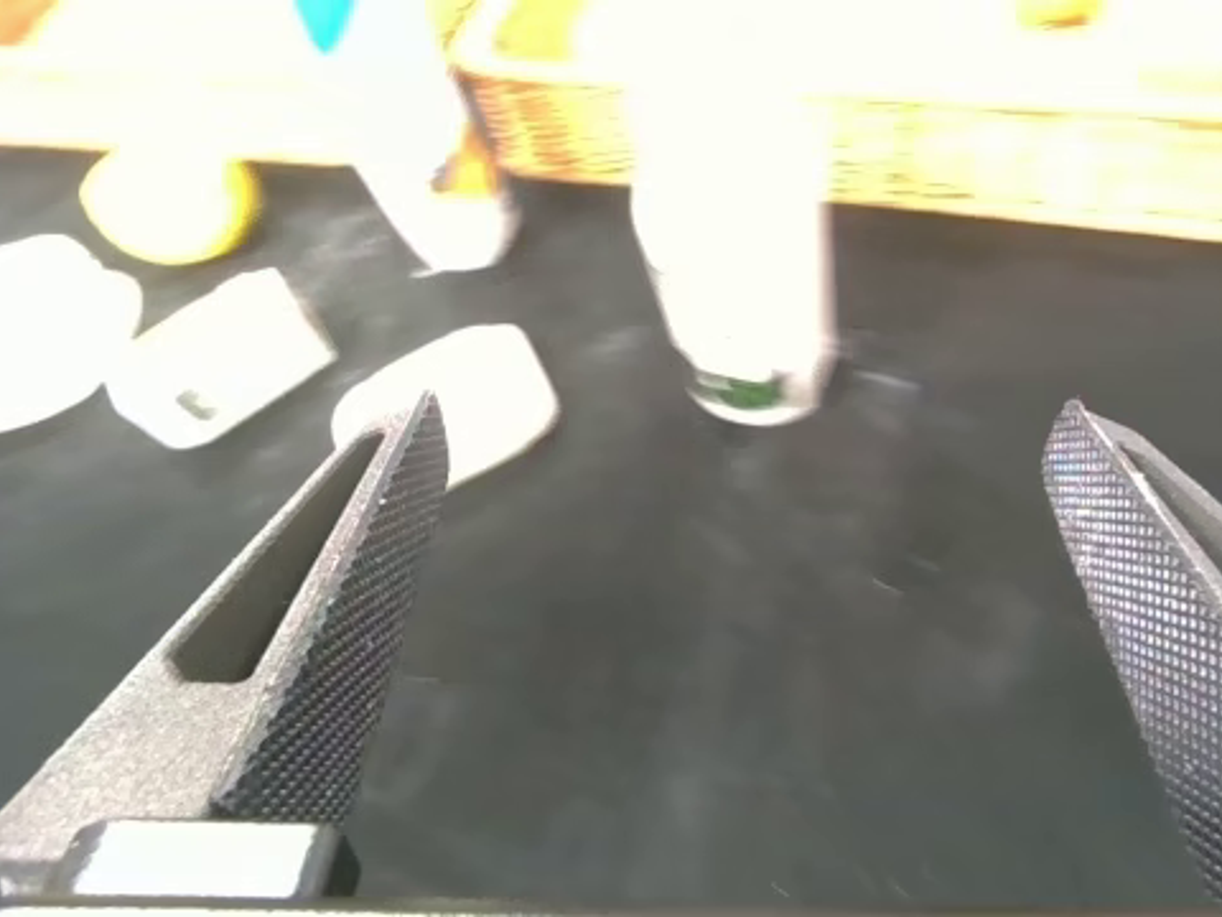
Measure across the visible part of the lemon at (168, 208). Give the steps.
Physical span ≈ 6.1 cm
Edge pixels: (163, 264), (175, 152)
Apparent span = √((175 - 163)² + (264 - 152)²) = 113 px
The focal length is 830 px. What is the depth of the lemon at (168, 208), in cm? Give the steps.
Depth = focal length · physical span / apparent span = 830 · 6.1 / 113 = 44.8 cm
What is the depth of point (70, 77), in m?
0.491
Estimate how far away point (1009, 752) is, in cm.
26.7
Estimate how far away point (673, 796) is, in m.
0.283
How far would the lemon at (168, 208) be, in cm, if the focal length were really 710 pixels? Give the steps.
Depth = focal length · physical span / apparent span = 710 · 6.1 / 113 = 38.3 cm
